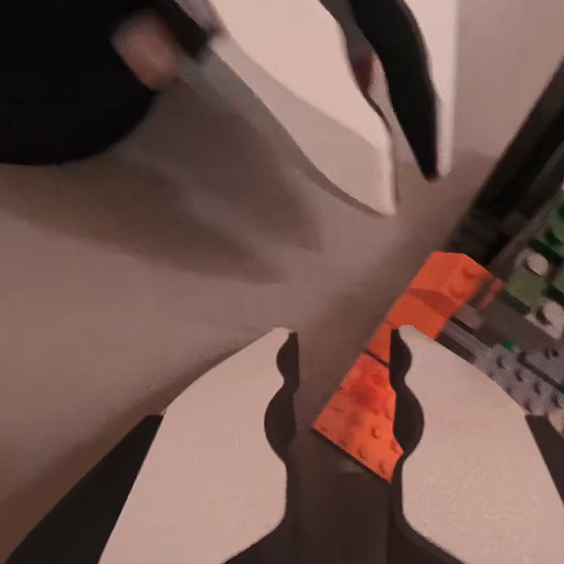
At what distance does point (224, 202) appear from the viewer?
19.1cm

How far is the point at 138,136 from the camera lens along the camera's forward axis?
20.3cm

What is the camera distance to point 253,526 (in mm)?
67

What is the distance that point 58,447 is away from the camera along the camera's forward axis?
148 mm

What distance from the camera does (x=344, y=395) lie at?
153mm

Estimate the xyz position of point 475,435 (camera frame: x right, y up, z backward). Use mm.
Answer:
(37, -29, -81)

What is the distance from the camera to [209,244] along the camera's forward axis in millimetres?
182

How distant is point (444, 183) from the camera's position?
19.9 centimetres

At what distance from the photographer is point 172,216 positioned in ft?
0.614

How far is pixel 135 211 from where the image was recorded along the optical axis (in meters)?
0.188

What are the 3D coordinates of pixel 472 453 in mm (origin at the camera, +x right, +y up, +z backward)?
(35, -31, -76)
